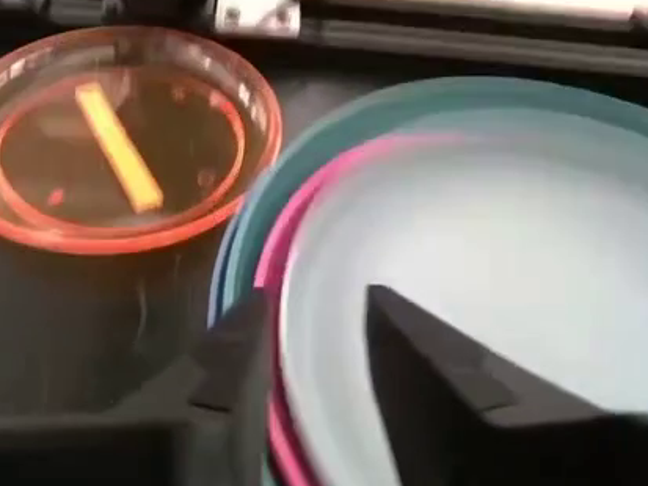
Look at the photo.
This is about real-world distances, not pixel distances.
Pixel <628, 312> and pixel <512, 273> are 4.5 centimeters apart.
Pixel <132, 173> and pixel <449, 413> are 19.4 centimeters apart.
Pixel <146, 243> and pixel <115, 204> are 3.4 centimeters apart.
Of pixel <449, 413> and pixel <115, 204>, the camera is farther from pixel <115, 204>.
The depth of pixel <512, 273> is 21.3 centimeters.
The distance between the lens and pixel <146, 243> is 19.4 centimeters.
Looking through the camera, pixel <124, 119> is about 24.4 centimeters away.
